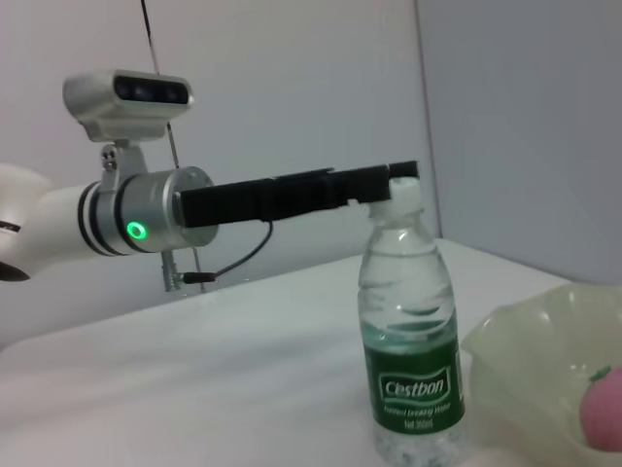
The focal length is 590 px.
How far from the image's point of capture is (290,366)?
0.534 metres

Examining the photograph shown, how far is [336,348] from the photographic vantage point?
0.554 metres

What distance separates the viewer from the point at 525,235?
0.688m

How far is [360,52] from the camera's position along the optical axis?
0.793 meters

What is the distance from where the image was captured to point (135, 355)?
61.2cm

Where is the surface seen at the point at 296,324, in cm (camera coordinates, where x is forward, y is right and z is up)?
(62.8, -2.2, -9.5)

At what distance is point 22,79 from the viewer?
0.682 metres

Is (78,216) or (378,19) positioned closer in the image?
(78,216)

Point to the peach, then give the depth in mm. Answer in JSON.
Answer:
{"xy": [604, 410], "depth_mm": 329}

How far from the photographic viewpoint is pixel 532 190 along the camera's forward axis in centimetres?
65.8

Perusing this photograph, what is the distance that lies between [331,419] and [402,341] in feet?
0.416

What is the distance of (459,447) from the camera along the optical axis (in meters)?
0.367

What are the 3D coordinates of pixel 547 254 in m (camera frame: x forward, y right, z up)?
(0.661, 0.257, -0.022)

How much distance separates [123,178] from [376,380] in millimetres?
213

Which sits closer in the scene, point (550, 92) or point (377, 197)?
point (377, 197)

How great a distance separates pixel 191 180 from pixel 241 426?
0.192 m

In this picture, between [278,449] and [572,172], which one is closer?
[278,449]

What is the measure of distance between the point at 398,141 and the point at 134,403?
502 mm
